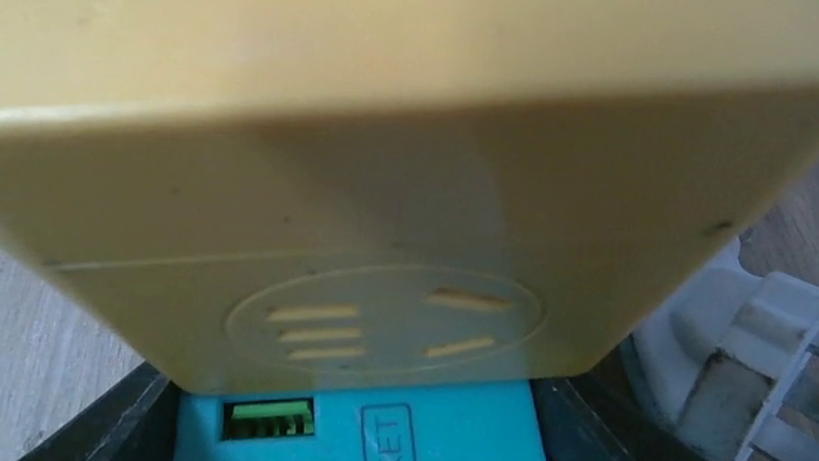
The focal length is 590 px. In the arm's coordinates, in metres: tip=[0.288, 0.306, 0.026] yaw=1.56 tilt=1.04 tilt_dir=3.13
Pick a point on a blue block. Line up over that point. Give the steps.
Blue block: at (409, 460)
Where the gripper would land: (360, 379)
Gap right in the image ≈ 0.006 m
Gap up in the image ≈ -0.015 m
Image right, in the arm's axes = (cos(yaw), sin(yaw)) = (cos(1.56), sin(1.56)) = (0.011, 1.000)
Image up, in the arm's axes = (-sin(yaw), cos(yaw)) = (-1.000, 0.011)
Move = gap right × image right + gap up × image up = 0.006 × (0.011, 1.000) + (-0.015) × (-1.000, 0.011) = (0.015, 0.006) m
Goal = tip + move = (0.288, 0.306) + (0.015, 0.006) = (0.303, 0.312) m
Length of the move = √(0.015² + 0.006²) = 0.016 m
Lined up to begin with (within 0.02 m)? 0.016 < 0.02, so yes
